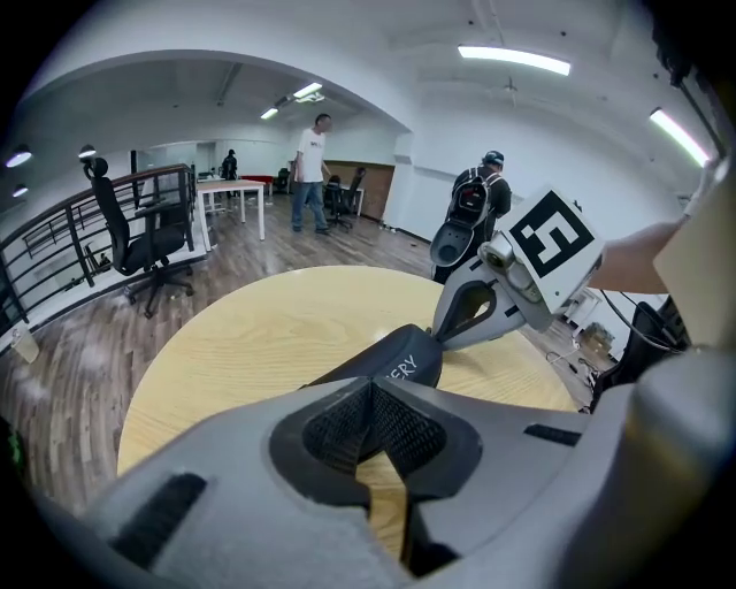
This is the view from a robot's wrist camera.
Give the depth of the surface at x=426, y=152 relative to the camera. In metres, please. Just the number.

2.87

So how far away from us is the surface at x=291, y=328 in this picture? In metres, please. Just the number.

0.20

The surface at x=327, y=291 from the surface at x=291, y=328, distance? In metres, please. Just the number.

0.09

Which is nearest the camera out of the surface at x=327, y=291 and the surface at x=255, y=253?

surface at x=327, y=291

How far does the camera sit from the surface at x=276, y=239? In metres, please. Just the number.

2.22

